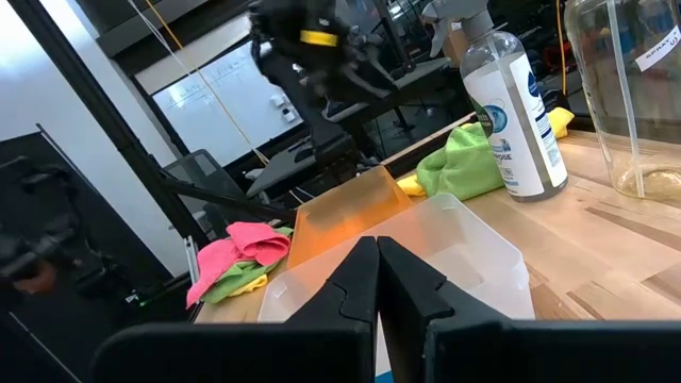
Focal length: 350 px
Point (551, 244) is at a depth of 35.4 centimeters.
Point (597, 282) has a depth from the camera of 28.8 centimeters.
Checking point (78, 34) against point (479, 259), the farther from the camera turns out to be point (78, 34).
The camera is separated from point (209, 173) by 287.6 centimeters.
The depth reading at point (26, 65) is 283.3 centimeters.
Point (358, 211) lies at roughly 57.8 centimeters from the camera.
